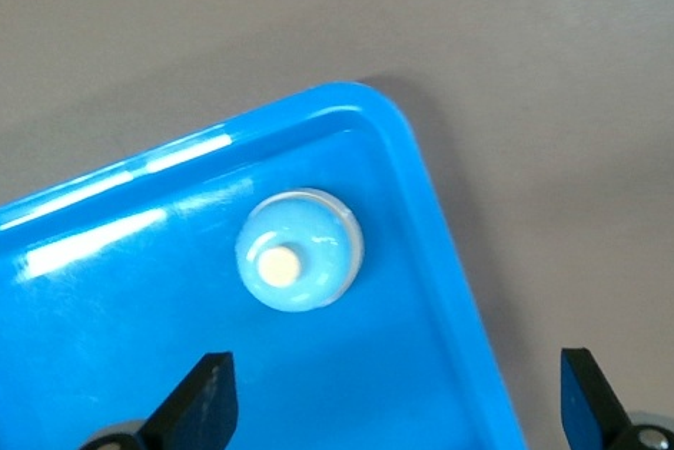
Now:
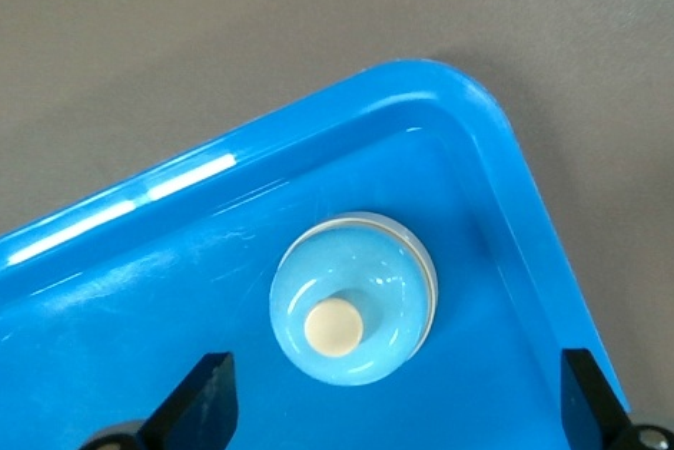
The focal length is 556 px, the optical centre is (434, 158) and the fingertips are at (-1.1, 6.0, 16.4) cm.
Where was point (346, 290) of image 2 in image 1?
[290, 242]
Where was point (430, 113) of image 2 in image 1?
[359, 120]
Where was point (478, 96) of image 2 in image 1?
[391, 112]
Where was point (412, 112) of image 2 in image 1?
[347, 118]
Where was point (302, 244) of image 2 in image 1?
[263, 208]
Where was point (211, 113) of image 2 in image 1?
[203, 109]
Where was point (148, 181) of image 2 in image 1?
[149, 157]
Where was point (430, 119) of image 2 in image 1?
[360, 124]
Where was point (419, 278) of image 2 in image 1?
[347, 240]
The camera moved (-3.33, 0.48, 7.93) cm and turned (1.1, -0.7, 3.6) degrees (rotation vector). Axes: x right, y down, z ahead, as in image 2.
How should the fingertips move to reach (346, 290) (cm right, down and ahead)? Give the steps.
Match in image 1: (290, 242)
Lens distortion: small
With the camera's turn undone = (290, 242) rotated by (-1.1, 0.7, -3.6) degrees = (303, 261)
Disparity in x = 303 - 346 = -43 px
Pixels from centre = 303 - 434 = -131 px
Depth = (focal length × move right - pixels from centre × move ahead) / disparity = (556 × (-3.33) - (-131) × 7.93) / (-43) = (-1851.48 - (-1038.83)) / (-43) = -812.65 / (-43) = 18.9 cm
Right of the camera = (x - centre x) × depth / focal length = (346 - 434) × 18.9 / 556 = -3.0 cm
Down from the camera = (y - centre y) × depth / focal length = (290 - 158) × 18.9 / 556 = 4.5 cm
From the fingertips = (right, down, depth) - fingertips = (-3.0, 4.5, 18.9) - (-1.1, 6.0, 16.4) = (-1.9, -1.5, 2.5) cm
Would the fingertips close on that exact spot? no
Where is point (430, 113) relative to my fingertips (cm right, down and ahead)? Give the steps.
Match in image 1: (359, 120)
Lens distortion: small
With the camera's turn undone = (359, 120) rotated by (-1.1, 0.7, -3.6) degrees = (364, 135)
Disparity in x = 364 - 430 = -66 px
Pixels from centre = 364 - 434 = -70 px
Depth = (focal length × move right - pixels from centre × move ahead) / disparity = (556 × (-3.33) - (-70) × 7.93) / (-66) = (-1851.48 - (-555.1)) / (-66) = -1296.38 / (-66) = 19.6 cm
Right of the camera = (x - centre x) × depth / focal length = (430 - 434) × 19.6 / 556 = -0.1 cm
Down from the camera = (y - centre y) × depth / focal length = (113 - 158) × 19.6 / 556 = -1.6 cm
From the fingertips = (right, down, depth) - fingertips = (-0.1, -1.6, 19.6) - (-1.1, 6.0, 16.4) = (1.0, -7.6, 3.2) cm
Would the fingertips close on that exact spot? no
